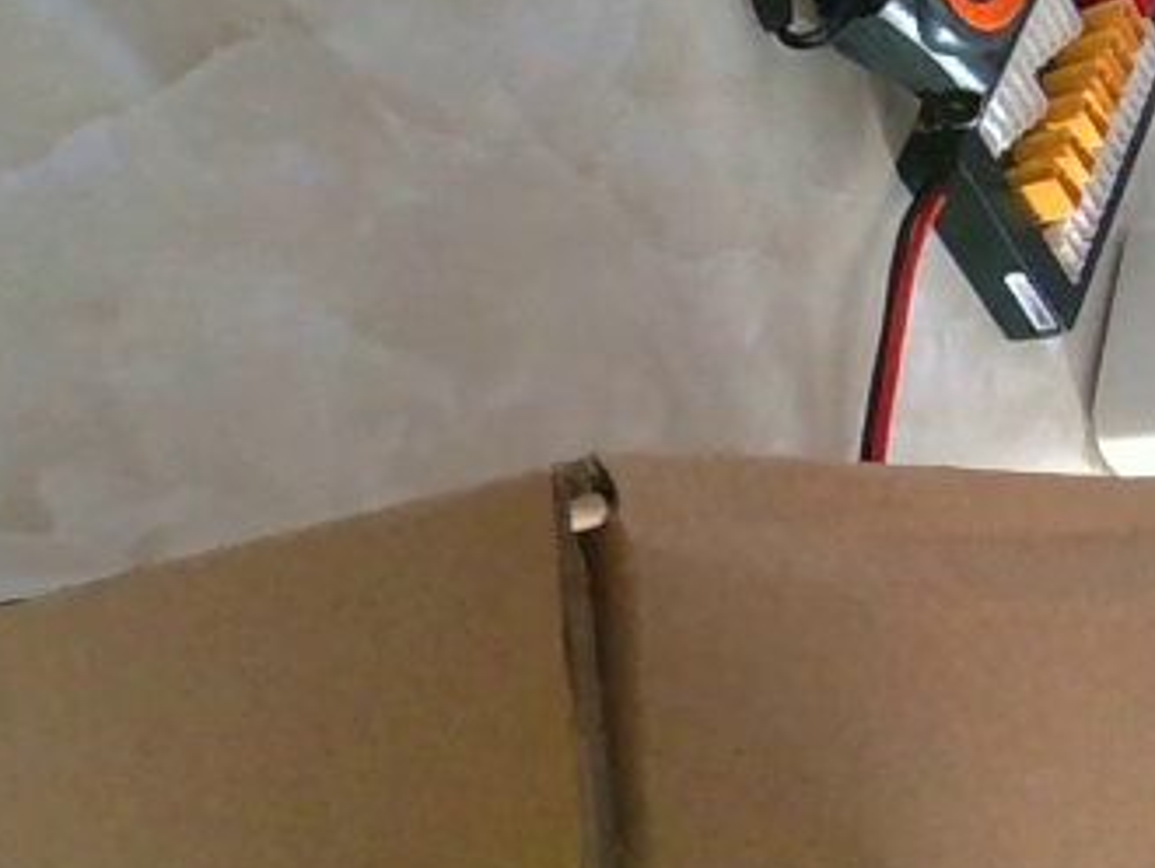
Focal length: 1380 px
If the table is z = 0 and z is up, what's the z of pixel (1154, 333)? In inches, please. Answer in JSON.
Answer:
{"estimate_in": 0.7}
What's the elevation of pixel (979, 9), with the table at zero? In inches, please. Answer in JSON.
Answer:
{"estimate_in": 1.4}
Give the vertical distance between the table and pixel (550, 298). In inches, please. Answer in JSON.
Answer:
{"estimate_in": 0.0}
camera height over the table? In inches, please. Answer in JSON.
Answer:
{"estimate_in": 8.2}
